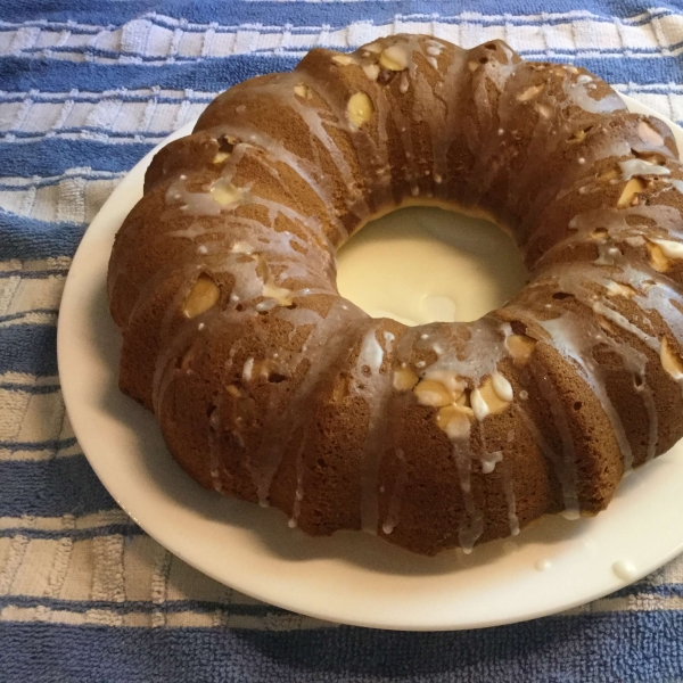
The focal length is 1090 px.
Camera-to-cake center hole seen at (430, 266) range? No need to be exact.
Looks like 0.46 m.
